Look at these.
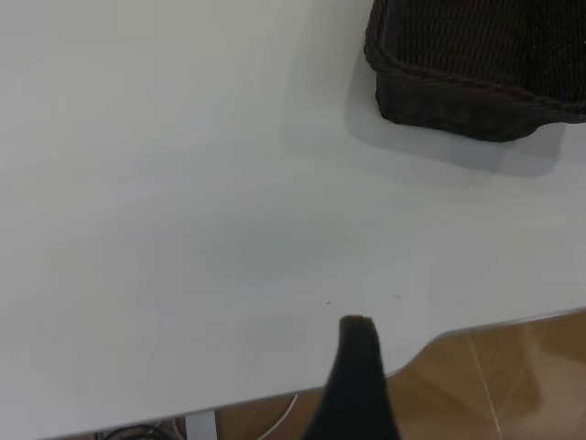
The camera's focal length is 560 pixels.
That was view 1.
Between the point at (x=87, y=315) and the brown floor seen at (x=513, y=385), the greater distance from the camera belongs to the brown floor seen at (x=513, y=385).
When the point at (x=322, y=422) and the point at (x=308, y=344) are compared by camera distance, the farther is the point at (x=308, y=344).
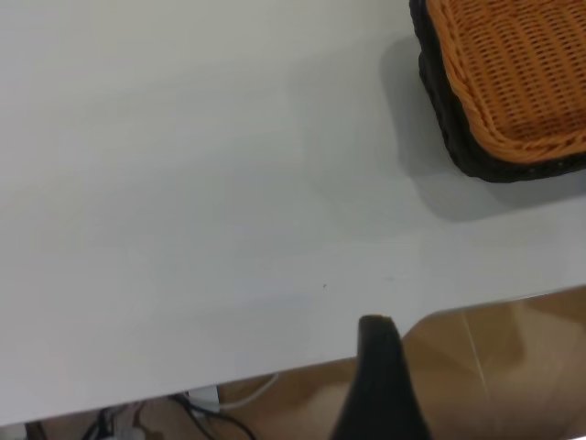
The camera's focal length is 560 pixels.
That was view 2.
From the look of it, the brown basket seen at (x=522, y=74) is 20.0 inches from the camera.
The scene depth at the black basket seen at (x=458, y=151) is 18.1 inches.
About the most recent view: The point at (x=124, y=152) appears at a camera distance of 21.5 inches.
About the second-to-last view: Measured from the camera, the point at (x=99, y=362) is 17.9 inches away.
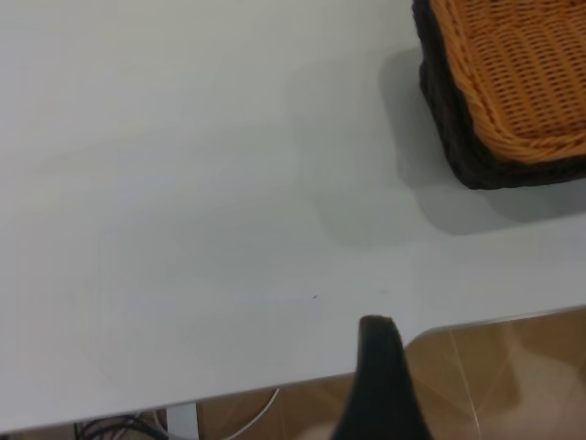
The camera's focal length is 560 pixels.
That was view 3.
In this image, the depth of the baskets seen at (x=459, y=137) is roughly 17.0 inches.
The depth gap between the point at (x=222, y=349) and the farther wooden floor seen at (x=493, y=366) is 28.9 inches.
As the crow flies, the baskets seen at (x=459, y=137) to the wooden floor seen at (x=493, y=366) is 34.9 inches.
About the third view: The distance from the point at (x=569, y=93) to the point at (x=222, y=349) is 14.3 inches.
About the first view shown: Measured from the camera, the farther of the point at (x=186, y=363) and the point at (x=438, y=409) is the point at (x=438, y=409).
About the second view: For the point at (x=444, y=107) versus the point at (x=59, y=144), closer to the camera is the point at (x=444, y=107).
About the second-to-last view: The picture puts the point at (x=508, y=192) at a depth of 21.1 inches.
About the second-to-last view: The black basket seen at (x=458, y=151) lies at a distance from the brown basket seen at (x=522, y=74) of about 4.4 inches.
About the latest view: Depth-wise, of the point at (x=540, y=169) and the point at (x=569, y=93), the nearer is the point at (x=540, y=169).
